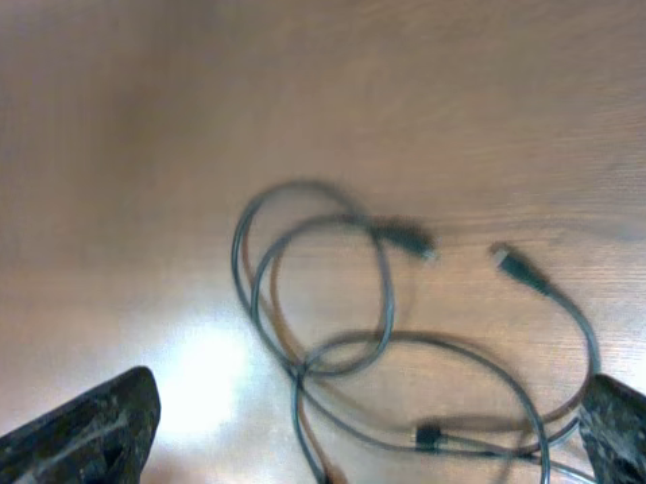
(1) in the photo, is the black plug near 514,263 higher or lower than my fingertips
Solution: In the photo, the black plug near 514,263 appears higher than the fingertips.
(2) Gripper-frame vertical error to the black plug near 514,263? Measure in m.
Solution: The gripper should go 0.074 m down.
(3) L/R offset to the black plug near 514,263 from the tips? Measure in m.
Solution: I'd say 0.099 m right.
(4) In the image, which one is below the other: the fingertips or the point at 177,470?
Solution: In the image, the point at 177,470 is below the fingertips.
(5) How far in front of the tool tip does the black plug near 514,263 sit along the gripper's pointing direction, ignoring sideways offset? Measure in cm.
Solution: Estimated 20.6 cm.
